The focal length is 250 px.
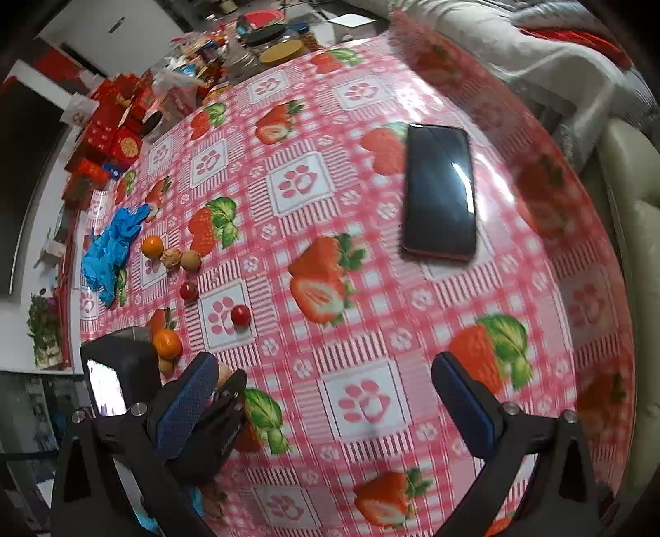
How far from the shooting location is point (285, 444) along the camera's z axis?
21.0 cm

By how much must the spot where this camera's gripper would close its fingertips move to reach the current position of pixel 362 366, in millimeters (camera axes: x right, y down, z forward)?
(31, 34, 76)

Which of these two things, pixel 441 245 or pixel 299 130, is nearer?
pixel 441 245

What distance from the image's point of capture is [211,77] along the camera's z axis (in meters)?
0.47

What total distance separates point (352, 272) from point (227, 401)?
6.18 inches

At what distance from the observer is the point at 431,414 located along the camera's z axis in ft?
0.59

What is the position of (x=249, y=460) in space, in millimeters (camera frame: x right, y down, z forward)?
(-80, 192, 216)

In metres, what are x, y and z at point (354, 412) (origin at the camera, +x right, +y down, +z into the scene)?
(0.027, 0.112, 0.199)

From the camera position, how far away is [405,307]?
8.06 inches

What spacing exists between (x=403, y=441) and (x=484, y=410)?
6.11 inches

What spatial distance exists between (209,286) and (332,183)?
17.6 cm

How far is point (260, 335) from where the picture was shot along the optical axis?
0.783 ft

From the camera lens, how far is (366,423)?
194 mm

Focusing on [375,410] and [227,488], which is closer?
[375,410]

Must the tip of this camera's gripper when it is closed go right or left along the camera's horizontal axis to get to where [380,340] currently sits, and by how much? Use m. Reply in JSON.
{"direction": "right", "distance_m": 0.047}

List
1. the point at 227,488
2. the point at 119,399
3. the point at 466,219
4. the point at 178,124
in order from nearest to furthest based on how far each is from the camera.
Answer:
1. the point at 119,399
2. the point at 466,219
3. the point at 227,488
4. the point at 178,124

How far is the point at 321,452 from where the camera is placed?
199 millimetres

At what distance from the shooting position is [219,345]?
0.823 feet

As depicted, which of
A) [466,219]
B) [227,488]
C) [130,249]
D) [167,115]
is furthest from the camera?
[167,115]

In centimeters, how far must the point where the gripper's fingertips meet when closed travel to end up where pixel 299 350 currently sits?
10.1

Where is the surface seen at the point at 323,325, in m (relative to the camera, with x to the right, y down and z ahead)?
(0.000, 0.038, 0.222)

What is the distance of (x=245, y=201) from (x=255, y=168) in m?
0.05

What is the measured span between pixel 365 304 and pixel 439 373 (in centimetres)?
11.9

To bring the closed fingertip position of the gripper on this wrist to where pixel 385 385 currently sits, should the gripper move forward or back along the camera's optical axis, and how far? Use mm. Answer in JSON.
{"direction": "forward", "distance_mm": 67}

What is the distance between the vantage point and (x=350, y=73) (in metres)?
0.28

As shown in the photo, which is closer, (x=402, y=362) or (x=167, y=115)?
(x=402, y=362)

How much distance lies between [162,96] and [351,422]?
857 millimetres
